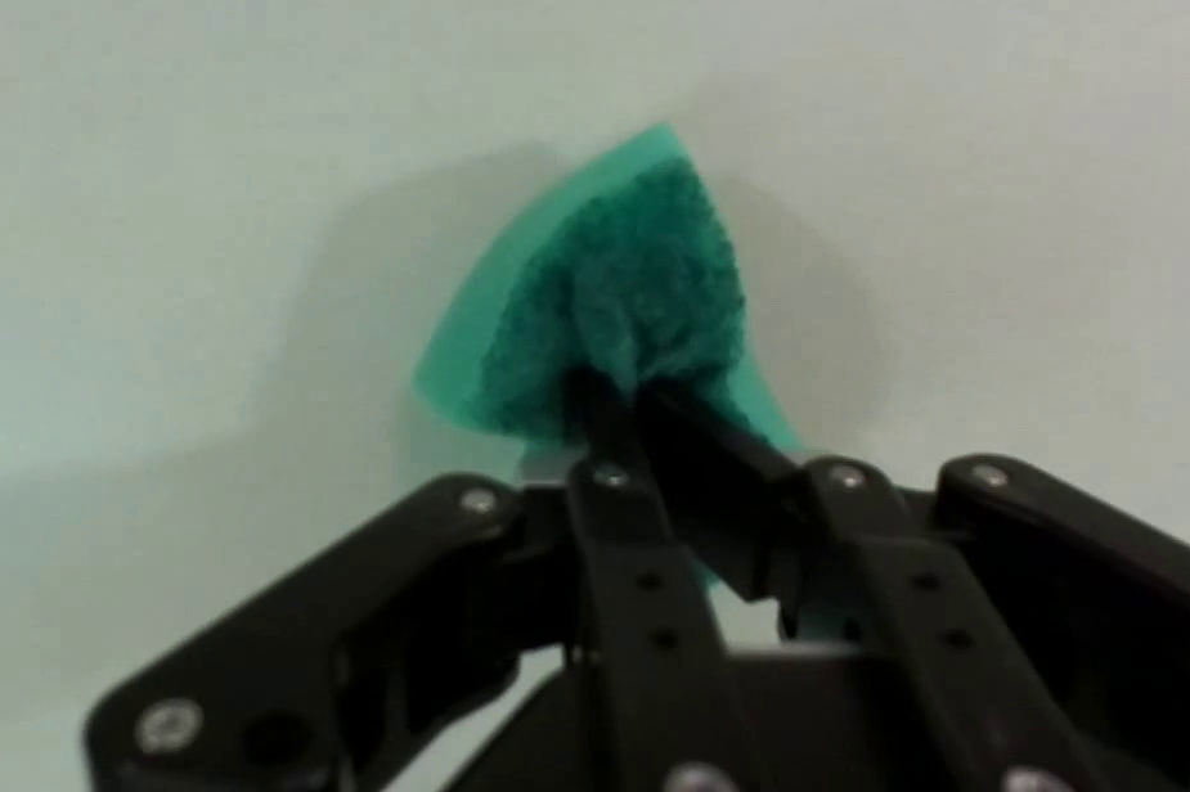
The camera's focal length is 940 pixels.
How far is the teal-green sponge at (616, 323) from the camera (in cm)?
17.0
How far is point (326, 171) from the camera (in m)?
0.17
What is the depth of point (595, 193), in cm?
16.5
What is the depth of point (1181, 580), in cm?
10.4
